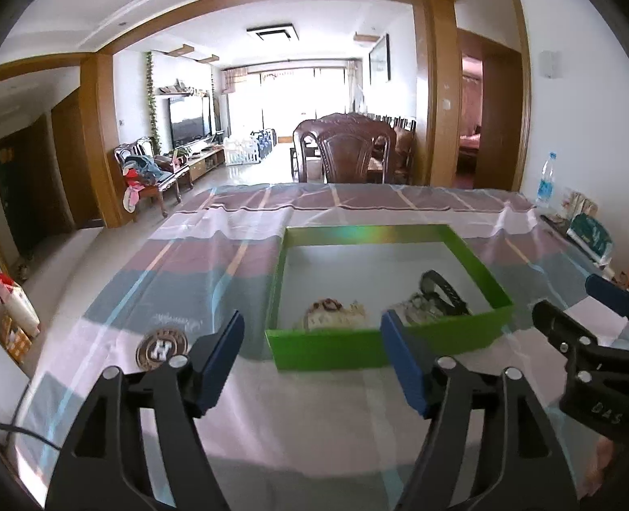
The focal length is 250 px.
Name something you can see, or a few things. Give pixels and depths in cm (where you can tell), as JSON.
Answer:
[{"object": "wooden chair", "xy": [347, 154], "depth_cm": 100.1}, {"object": "water bottle", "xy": [547, 180]}, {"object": "green pack", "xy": [590, 233]}, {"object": "green box", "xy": [323, 350], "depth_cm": 22.3}, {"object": "clear bracelet", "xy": [420, 305]}, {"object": "black watch strap", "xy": [442, 287], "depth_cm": 30.4}]

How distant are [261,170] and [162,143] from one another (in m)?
1.750

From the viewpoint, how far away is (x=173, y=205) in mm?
2818

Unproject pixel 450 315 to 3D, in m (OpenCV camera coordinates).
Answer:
(0.184, 0.082, 0.294)

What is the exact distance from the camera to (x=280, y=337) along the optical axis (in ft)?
0.696

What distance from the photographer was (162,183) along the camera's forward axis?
2.479 m

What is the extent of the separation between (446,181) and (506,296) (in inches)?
89.07

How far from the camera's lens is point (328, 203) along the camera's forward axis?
648 millimetres

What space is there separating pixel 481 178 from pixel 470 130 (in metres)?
2.832

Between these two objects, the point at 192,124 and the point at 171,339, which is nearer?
the point at 171,339

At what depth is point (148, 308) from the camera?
324 mm

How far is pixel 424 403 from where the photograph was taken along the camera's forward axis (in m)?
0.060

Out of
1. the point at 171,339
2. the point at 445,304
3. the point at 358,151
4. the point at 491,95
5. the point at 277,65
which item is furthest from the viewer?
the point at 277,65

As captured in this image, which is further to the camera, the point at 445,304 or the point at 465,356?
the point at 445,304

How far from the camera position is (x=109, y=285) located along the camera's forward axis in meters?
0.366

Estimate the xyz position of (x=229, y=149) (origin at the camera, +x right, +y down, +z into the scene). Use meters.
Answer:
(-1.673, -2.098, 4.394)

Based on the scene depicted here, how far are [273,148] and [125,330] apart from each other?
18.232 feet

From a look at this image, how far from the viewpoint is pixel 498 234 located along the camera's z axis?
0.469 m
